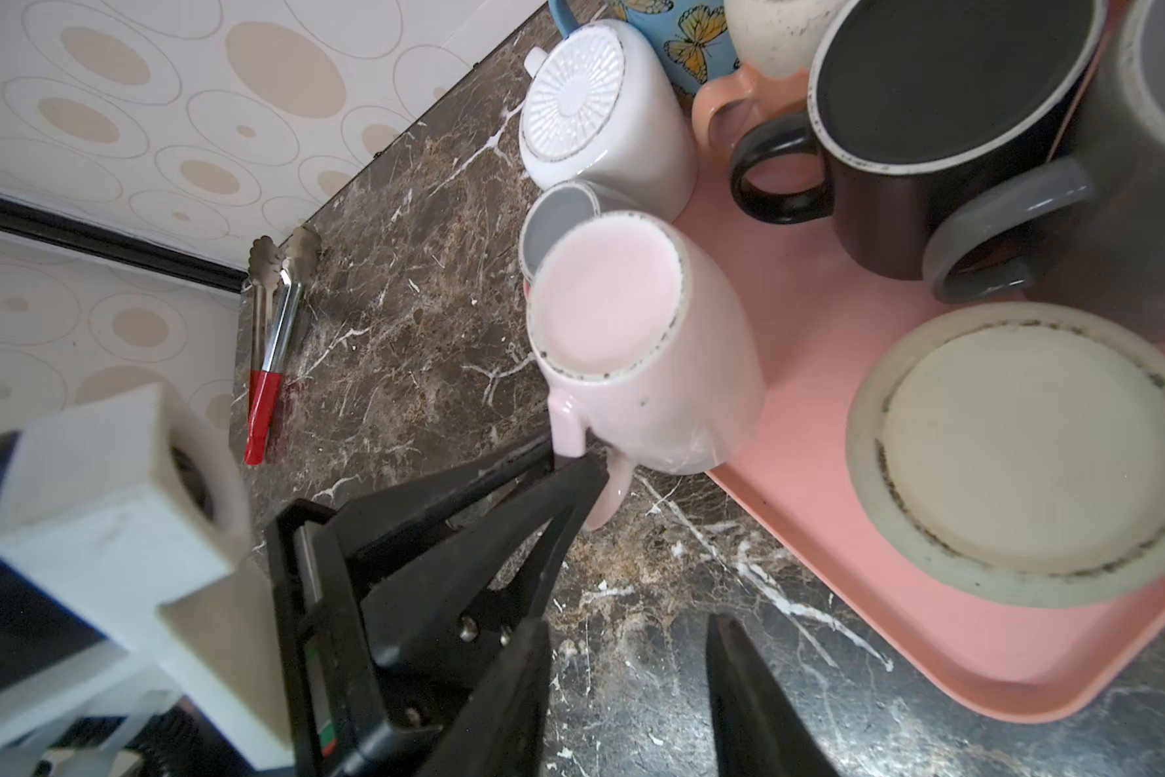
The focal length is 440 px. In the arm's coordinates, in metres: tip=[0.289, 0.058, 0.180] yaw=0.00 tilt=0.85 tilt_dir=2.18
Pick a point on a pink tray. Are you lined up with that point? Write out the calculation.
Pink tray: at (1023, 663)
Spot straight below the gripper: (788, 548)
Gap right in the image ≈ 0.088 m
Gap up in the image ≈ -0.038 m
Image right, in the arm's axes = (cos(yaw), sin(yaw)) = (cos(0.00), sin(0.00)) = (1.000, 0.000)
Image up, in the arm's axes = (-sin(yaw), cos(yaw)) = (0.000, 1.000)
Move = gap right * image right + gap up * image up = 0.088 * (1.000, 0.000) + (-0.038) * (0.000, 1.000) = (0.088, -0.038) m
Target = tip + move = (0.289, 0.058) + (0.088, -0.038) = (0.377, 0.020) m
Distance to move = sqrt(0.088^2 + (-0.038)^2) = 0.096 m
Lined up (within 0.02 m)? 0.096 >= 0.02, so no
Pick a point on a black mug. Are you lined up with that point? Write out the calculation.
Black mug: at (940, 85)
Spot straight below the gripper: (788, 548)
Gap right in the image ≈ 0.077 m
Gap up in the image ≈ 0.149 m
Image right, in the arm's axes = (cos(yaw), sin(yaw)) = (cos(0.00), sin(0.00)) = (1.000, 0.000)
Image up, in the arm's axes = (-sin(yaw), cos(yaw)) = (0.000, 1.000)
Move = gap right * image right + gap up * image up = 0.077 * (1.000, 0.000) + 0.149 * (0.000, 1.000) = (0.077, 0.149) m
Target = tip + move = (0.289, 0.058) + (0.077, 0.149) = (0.366, 0.207) m
Distance to move = sqrt(0.077^2 + 0.149^2) = 0.168 m
Lined up (within 0.02 m)? 0.168 >= 0.02, so no
